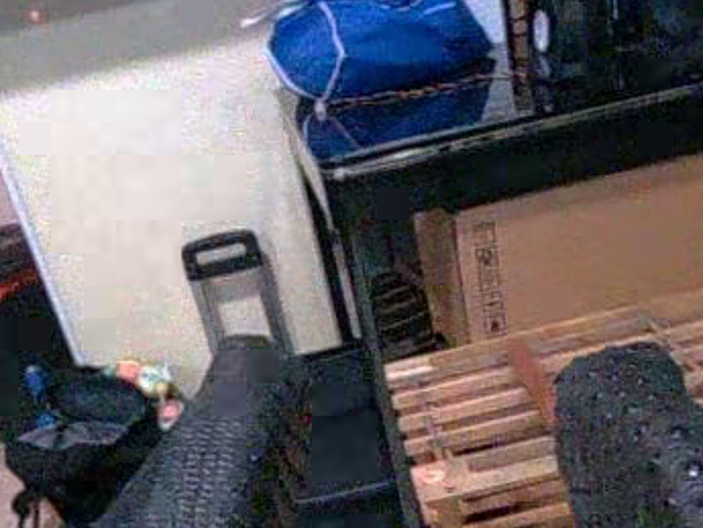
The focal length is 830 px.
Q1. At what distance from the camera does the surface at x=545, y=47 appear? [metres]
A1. 0.949 metres.

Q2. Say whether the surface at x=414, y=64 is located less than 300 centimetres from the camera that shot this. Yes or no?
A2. Yes.

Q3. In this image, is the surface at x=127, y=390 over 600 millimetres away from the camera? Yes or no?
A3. Yes.

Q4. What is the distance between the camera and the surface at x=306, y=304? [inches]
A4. 61.7 inches.

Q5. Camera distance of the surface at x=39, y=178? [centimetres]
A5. 147.2 centimetres.

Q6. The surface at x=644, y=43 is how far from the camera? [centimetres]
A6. 99.7 centimetres.

